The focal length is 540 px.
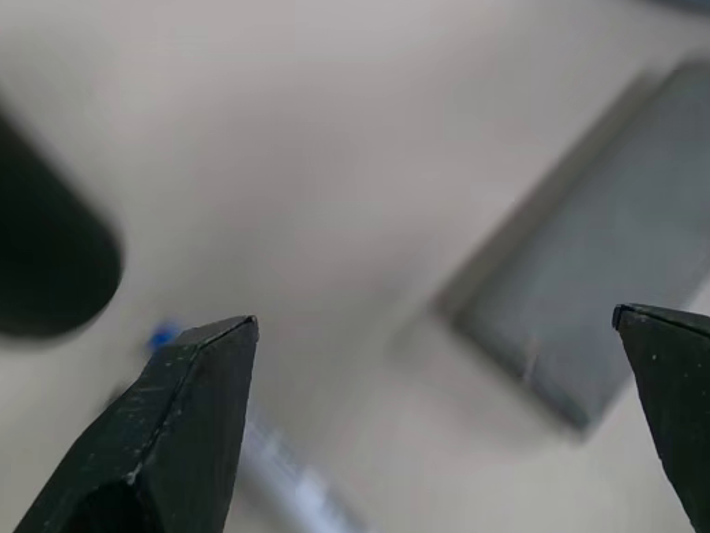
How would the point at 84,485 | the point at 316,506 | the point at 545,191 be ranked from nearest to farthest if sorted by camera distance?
the point at 84,485 → the point at 316,506 → the point at 545,191

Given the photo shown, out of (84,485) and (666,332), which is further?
(666,332)

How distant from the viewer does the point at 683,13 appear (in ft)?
0.794

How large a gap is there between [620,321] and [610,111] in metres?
0.163

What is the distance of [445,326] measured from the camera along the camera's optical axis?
0.664 feet

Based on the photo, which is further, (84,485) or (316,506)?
(316,506)

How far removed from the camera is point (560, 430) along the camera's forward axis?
0.608 feet

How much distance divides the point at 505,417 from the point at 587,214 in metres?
0.081

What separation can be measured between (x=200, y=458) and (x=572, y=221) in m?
0.166

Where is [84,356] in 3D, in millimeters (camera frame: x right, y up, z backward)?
(-96, -32, -196)

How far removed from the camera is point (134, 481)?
5.8 cm

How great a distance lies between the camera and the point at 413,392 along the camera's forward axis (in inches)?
7.75

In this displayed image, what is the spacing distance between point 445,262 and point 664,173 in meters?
0.092

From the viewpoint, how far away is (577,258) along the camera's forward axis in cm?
19.3

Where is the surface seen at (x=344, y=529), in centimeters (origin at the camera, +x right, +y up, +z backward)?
(-0.3, -8.5, -17.3)

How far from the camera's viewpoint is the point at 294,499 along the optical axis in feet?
0.574

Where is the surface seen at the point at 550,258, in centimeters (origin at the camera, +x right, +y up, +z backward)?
(7.1, 0.3, -19.3)

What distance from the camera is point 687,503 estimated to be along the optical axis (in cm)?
7.9

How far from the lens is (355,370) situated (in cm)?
20.0

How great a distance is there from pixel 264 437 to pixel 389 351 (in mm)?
54

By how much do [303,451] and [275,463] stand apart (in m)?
0.011

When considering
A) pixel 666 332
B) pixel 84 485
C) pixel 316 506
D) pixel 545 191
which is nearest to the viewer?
pixel 84 485

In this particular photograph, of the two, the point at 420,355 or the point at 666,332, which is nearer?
the point at 666,332
